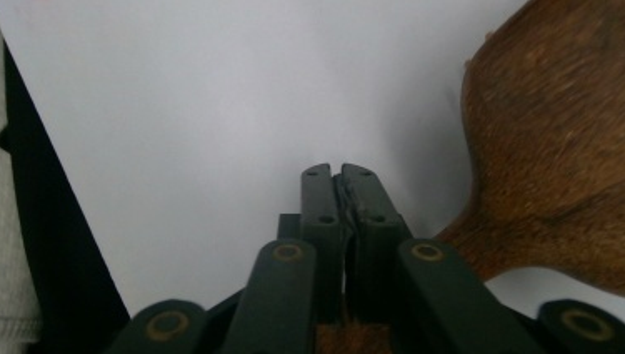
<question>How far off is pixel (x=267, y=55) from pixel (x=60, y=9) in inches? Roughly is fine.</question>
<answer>About 3 inches.</answer>
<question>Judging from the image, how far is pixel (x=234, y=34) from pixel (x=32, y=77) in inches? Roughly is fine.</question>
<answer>About 3 inches.</answer>
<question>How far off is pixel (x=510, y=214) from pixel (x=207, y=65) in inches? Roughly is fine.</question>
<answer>About 4 inches.</answer>
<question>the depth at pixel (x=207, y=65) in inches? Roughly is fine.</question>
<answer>About 5 inches.</answer>
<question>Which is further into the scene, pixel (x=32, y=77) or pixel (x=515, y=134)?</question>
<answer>Pixel (x=32, y=77).</answer>
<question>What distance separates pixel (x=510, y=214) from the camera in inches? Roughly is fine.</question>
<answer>About 3 inches.</answer>
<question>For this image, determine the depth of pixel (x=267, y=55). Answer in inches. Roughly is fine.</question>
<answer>About 5 inches.</answer>
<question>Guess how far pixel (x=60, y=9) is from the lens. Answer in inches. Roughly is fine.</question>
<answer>About 5 inches.</answer>
